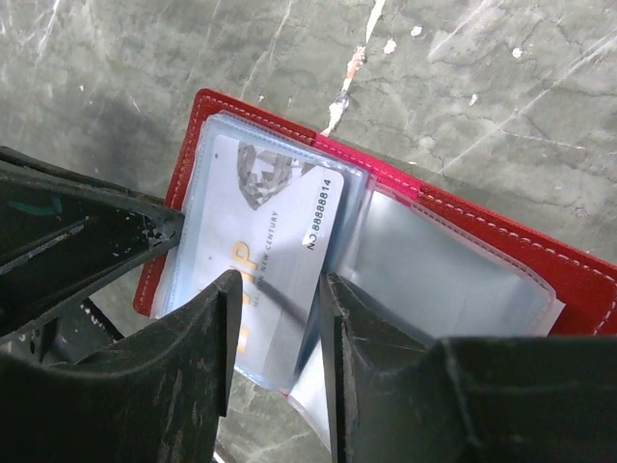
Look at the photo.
* **farther target (the surface at (587, 93), the surface at (23, 44)):** surface at (23, 44)
* **depth of the surface at (296, 137) (millimetres):** 152
* **the surface at (576, 314) to the surface at (23, 44) dist (millimetres):** 311
* **closer to camera (the surface at (95, 263) vs the surface at (576, 314)):** surface at (576, 314)
* **camera depth of the surface at (97, 172) (millimetres):** 226
